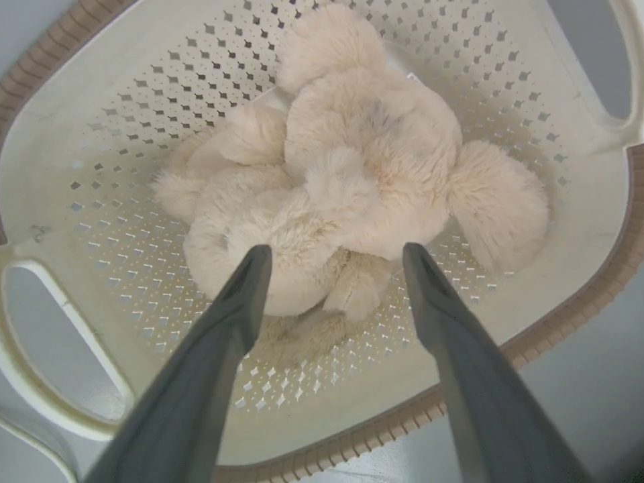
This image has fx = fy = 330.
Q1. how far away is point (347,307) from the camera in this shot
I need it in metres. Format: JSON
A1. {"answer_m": 0.233}

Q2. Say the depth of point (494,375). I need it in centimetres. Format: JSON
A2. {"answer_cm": 6.1}

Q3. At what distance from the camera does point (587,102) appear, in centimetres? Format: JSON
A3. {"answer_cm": 13.8}

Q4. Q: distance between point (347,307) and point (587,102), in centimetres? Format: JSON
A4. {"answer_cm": 18.1}

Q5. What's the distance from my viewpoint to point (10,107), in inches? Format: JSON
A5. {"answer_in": 6.3}

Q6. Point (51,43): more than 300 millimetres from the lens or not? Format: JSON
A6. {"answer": false}

